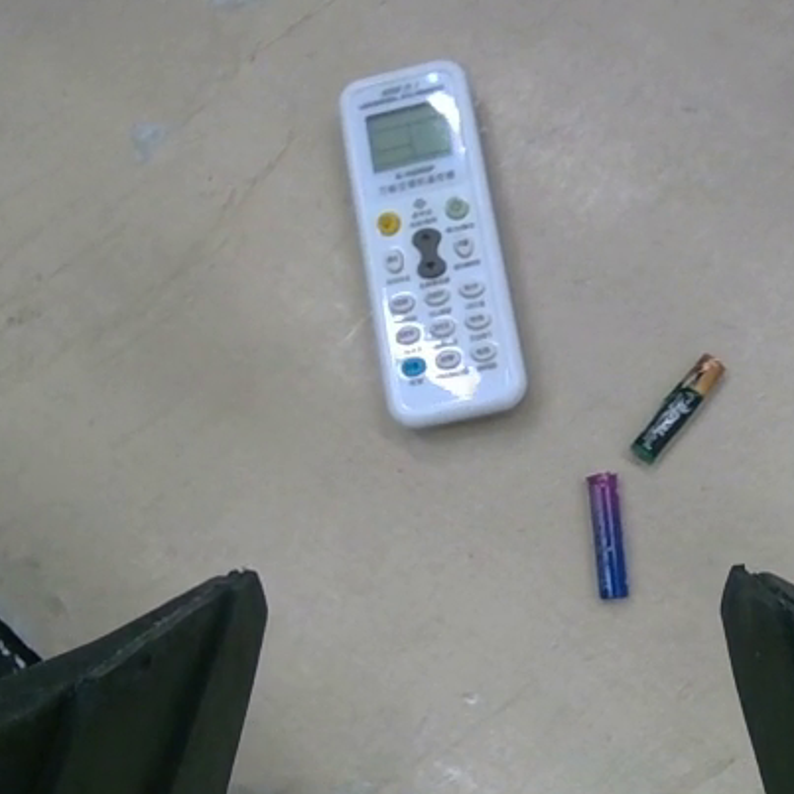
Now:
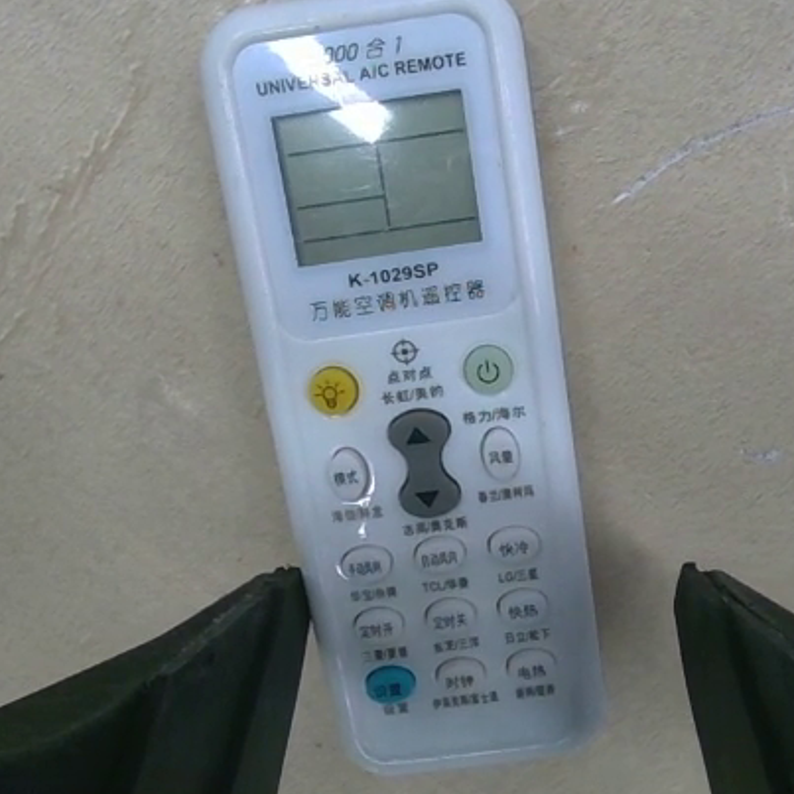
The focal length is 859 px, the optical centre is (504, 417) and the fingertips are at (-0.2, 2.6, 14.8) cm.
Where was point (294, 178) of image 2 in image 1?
[374, 140]
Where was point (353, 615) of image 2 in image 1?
[396, 331]
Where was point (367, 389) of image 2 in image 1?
[403, 222]
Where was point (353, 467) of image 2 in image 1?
[397, 257]
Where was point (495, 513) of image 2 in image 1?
[462, 274]
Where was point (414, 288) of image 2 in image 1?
[424, 176]
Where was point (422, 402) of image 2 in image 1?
[427, 225]
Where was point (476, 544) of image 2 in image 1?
[454, 290]
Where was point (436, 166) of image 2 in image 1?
[433, 131]
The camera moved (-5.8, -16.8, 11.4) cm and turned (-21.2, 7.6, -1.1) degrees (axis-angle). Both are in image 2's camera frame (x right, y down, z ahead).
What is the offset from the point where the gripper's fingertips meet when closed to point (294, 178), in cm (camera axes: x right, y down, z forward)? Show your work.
In image 1: (374, 140)
Lens distortion: small
Without the rotation = (374, 140) rotated by (21.2, -7.6, 1.1) degrees = (218, -304)
Shift in y = -304 − 178 = -482 px
Pixels from centre = -304 − 417 = -721 px
Depth = (focal length × move down − pixels from centre × move ahead) / shift = (859 × (-16.8) − (-721) × 11.4) / (-482) = (-14431.2 − (-8219.4)) / (-482) = -6211.8 / (-482) = 12.9 cm
Right of the camera = (x − centre x) × depth / focal length = (294 − 504) × 12.9 / 859 = -3.2 cm
Down from the camera = (y − centre y) × depth / focal length = (178 − 417) × 12.9 / 859 = -3.6 cm
From the fingertips = (right, down, depth) − fingertips = (-3.2, -3.6, 12.9) − (-0.2, 2.6, 14.8) = (-3.0, -6.2, -1.9) cm
Is that point where the fingertips would close? no
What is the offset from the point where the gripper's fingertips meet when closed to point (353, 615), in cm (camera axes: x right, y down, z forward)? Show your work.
In image 1: (396, 331)
Lens distortion: small
Without the rotation = (396, 331) rotated by (21.2, -7.6, 1.1) degrees = (261, -31)
Shift in y = -31 − 615 = -646 px
Pixels from centre = -31 − 417 = -448 px
Depth = (focal length × move down − pixels from centre × move ahead) / shift = (859 × (-16.8) − (-448) × 11.4) / (-646) = (-14431.2 − (-5107.2)) / (-646) = -9324 / (-646) = 14.4 cm
Right of the camera = (x − centre x) × depth / focal length = (353 − 504) × 14.4 / 859 = -2.5 cm
Down from the camera = (y − centre y) × depth / focal length = (615 − 417) × 14.4 / 859 = 3.3 cm
From the fingertips = (right, down, depth) − fingertips = (-2.5, 3.3, 14.4) − (-0.2, 2.6, 14.8) = (-2.3, 0.7, -0.4) cm
Is that point where the fingertips would close? maybe
